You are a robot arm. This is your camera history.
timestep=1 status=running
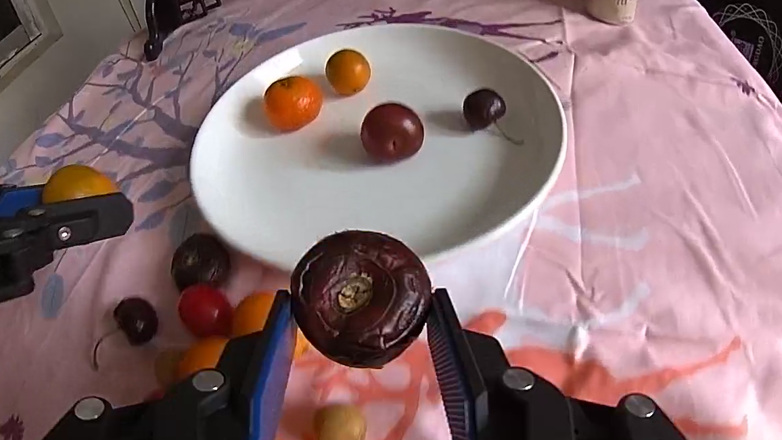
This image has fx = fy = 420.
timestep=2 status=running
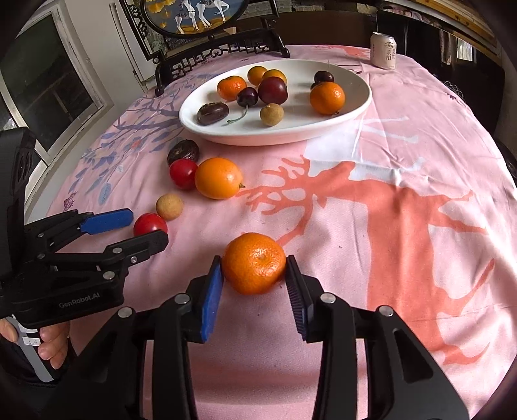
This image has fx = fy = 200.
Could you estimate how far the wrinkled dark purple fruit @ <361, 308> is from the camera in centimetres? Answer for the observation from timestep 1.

Its depth is about 11.0 cm.

